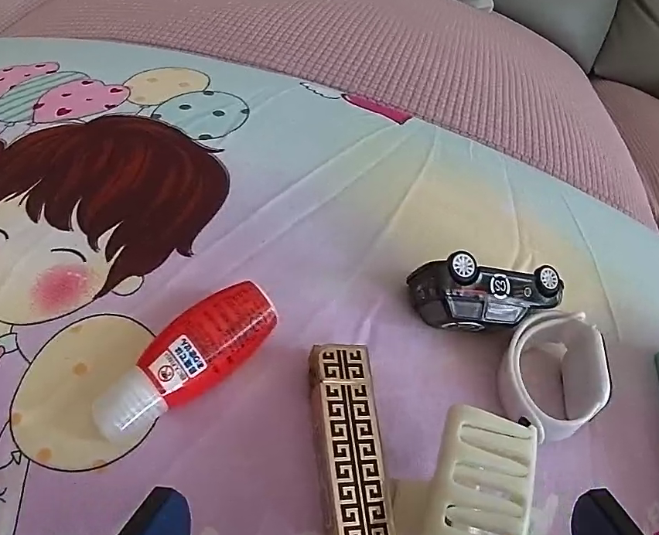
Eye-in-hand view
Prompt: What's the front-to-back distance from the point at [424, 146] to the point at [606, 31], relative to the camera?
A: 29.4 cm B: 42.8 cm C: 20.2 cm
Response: B

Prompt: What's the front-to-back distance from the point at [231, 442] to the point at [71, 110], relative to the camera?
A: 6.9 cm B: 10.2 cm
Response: B

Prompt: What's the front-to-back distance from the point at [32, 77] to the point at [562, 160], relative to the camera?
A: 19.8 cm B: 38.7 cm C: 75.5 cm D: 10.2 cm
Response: D

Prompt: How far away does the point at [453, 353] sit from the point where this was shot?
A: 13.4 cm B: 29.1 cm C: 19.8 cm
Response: C

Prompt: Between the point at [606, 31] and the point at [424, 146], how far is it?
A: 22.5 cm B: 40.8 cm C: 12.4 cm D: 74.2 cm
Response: D

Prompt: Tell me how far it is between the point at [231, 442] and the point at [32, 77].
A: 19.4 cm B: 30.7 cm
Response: B

